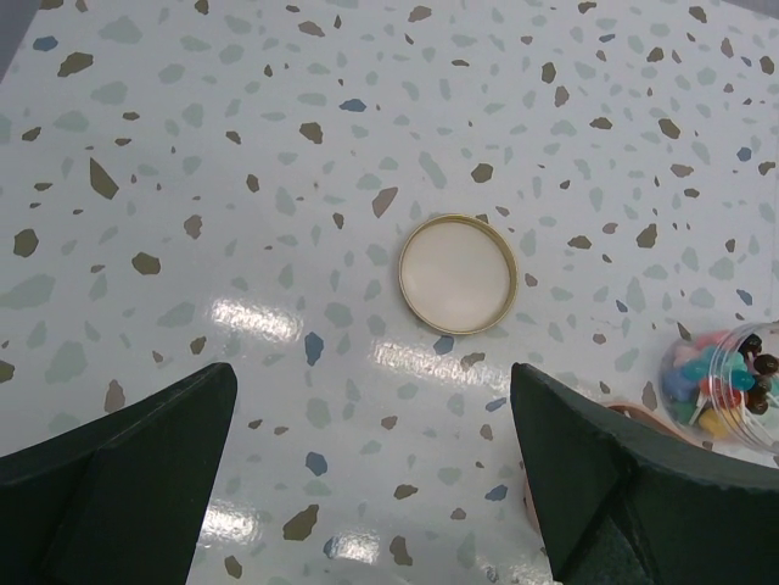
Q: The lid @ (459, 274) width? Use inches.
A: Around 3 in.
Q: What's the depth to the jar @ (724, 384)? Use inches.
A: Around 12 in.
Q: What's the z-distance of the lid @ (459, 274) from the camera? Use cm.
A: Around 34 cm.
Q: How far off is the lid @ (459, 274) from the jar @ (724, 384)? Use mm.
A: Around 188 mm.
